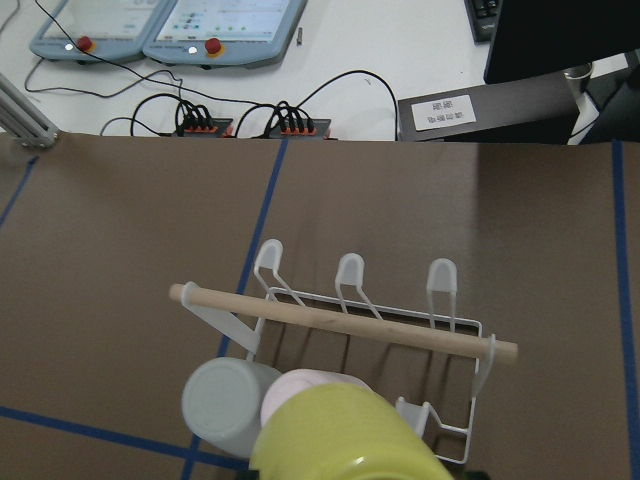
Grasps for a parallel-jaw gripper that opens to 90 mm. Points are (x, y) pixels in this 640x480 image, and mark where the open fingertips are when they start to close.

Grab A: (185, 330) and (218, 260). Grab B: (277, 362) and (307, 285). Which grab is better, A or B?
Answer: B

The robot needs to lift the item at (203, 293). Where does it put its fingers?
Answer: [[323, 353], [336, 307]]

